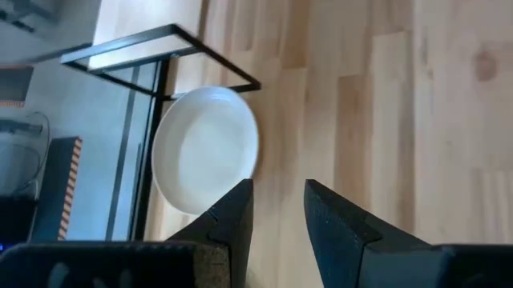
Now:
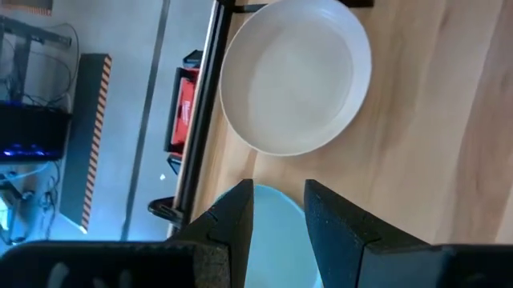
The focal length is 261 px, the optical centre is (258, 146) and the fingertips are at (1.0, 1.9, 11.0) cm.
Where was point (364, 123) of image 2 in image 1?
[265, 179]
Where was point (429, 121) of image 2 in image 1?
[308, 171]
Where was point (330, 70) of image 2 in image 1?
[235, 139]
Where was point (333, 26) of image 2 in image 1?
[232, 106]
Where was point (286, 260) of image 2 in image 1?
out of view
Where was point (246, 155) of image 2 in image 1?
[180, 221]
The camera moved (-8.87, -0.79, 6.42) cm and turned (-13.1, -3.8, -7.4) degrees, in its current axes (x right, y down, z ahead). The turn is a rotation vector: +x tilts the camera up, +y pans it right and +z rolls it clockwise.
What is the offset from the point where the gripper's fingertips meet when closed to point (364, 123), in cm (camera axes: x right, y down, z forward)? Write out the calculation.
Same point in image 1: (265, 179)
Lens distortion: small
Corrected for the turn = (265, 179) rotated by (13.1, 3.8, 7.4) degrees = (282, 121)
Disparity in x = 282 − 364 = -82 px
Pixels from centre = 282 − 258 = 24 px
Depth = (focal length × move right − pixels from centre × move ahead) / disparity = (261 × (-8.87) − 24 × 6.42) / (-82) = (-2315.07 − 154.08) / (-82) = -2469.15 / (-82) = 30.1 cm
Right of the camera = (x − centre x) × depth / focal length = (364 − 258) × 30.1 / 261 = 12.2 cm
Down from the camera = (y − centre y) × depth / focal length = (123 − 146) × 30.1 / 261 = -2.7 cm
Offset = (right, down, depth) − fingertips = (12.2, -2.7, 30.1) − (1.0, 1.9, 11.0) = (11.2, -4.6, 19.1) cm
Is that point where the fingertips would close? no
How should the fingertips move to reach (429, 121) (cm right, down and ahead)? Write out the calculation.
Same point in image 1: (308, 171)
Lens distortion: small
Corrected for the turn = (308, 171) rotated by (13.1, 3.8, 7.4) degrees = (326, 119)
Disparity in x = 326 − 429 = -103 px
Pixels from centre = 326 − 258 = 68 px
Depth = (focal length × move right − pixels from centre × move ahead) / disparity = (261 × (-8.87) − 68 × 6.42) / (-103) = (-2315.07 − 436.56) / (-103) = -2751.63 / (-103) = 26.7 cm
Right of the camera ≈ 17.7 cm
Down from the camera ≈ -2.6 cm
Offset = (right, down, depth) − fingertips = (17.7, -2.6, 26.7) − (1.0, 1.9, 11.0) = (16.7, -4.5, 15.7) cm
Is that point where the fingertips would close? no
